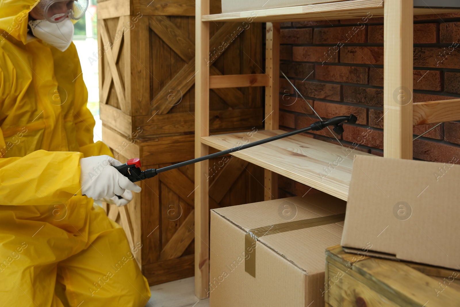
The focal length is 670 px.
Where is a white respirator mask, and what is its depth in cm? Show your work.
Location: (54, 32)
Endpoints: (29, 25), (72, 37)
Span in pixels = sqrt((72 - 29)**2 + (37 - 25)**2) = 45 px
Real span ~ 12.1 cm
Distance = focal length * real span / span in pixels = 670 * 12.1 / 45 = 180.2 cm
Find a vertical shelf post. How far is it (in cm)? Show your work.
Location: (272, 98)
Endpoints: (270, 199), (273, 22)
Span in pixels = sqrt((273 - 270)**2 + (199 - 22)**2) = 177 px
Real span ~ 56.3 cm
Distance = focal length * real span / span in pixels = 670 * 56.3 / 177 = 213.1 cm
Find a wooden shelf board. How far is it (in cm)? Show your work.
Location: (295, 158)
Endpoints: (202, 136), (350, 172)
Span in pixels = sqrt((350 - 202)**2 + (172 - 136)**2) = 152 px
Real span ~ 39.1 cm
Distance = focal length * real span / span in pixels = 670 * 39.1 / 152 = 172.3 cm
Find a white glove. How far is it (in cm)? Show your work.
Location: (103, 178)
Endpoints: (81, 169), (140, 191)
Span in pixels = sqrt((140 - 81)**2 + (191 - 169)**2) = 63 px
Real span ~ 15.7 cm
Distance = focal length * real span / span in pixels = 670 * 15.7 / 63 = 167.0 cm
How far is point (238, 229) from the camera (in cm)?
161.5
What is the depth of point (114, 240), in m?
2.045
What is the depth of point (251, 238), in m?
1.560
